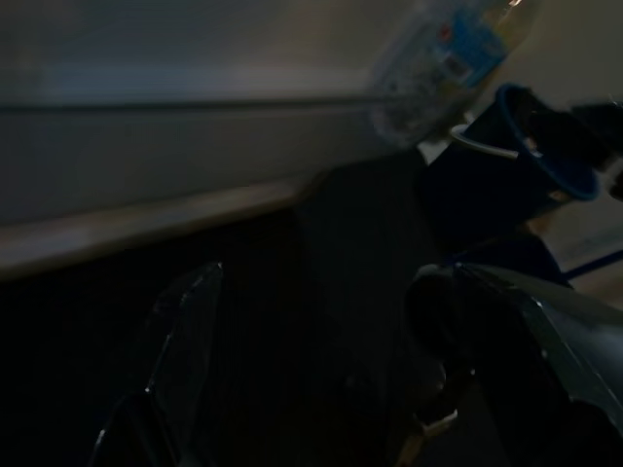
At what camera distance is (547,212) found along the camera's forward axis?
0.81 metres

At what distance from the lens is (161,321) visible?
0.08 metres

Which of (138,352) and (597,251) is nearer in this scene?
(138,352)

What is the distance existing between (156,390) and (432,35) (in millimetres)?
375

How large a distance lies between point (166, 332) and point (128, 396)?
1.4 cm

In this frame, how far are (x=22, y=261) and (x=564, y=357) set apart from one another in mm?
537

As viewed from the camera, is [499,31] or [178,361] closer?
[178,361]

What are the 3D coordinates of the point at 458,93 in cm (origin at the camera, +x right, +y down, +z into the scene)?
(13.0, -12.9, 36.1)

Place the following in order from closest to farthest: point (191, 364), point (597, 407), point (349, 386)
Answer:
point (597, 407)
point (191, 364)
point (349, 386)

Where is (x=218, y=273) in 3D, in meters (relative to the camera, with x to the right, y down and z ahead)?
(-0.027, 0.011, 0.110)

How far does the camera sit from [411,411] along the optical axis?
1.558ft

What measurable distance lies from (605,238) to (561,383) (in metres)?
0.98

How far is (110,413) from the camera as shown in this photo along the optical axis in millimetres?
64

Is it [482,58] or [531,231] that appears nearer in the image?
[482,58]

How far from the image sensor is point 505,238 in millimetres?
948

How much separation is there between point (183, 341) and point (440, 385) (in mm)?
407

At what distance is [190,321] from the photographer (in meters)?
0.09

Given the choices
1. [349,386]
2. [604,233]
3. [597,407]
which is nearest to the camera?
[597,407]

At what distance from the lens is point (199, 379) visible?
0.286ft

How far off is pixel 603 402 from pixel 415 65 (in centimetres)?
36.0

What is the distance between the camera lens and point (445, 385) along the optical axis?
427 millimetres

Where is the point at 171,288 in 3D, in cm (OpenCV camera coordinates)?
(-3.4, 1.3, 9.2)

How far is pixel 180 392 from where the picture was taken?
78 millimetres
